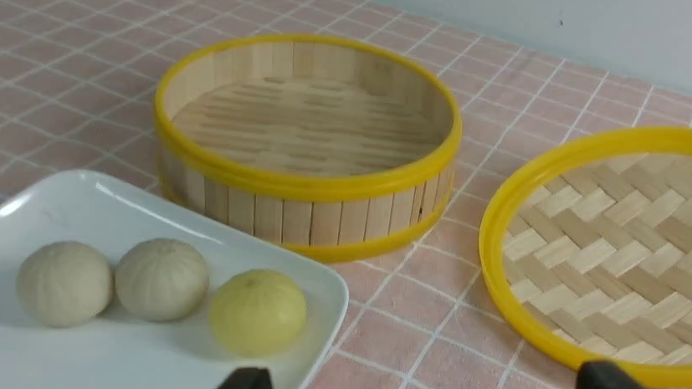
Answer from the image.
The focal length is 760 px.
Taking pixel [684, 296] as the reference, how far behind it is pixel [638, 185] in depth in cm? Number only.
7.9
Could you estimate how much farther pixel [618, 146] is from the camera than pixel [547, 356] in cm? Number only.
11.1
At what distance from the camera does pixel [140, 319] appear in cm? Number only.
45.1
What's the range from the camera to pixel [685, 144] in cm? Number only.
54.8
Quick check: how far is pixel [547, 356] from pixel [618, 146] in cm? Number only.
19.4
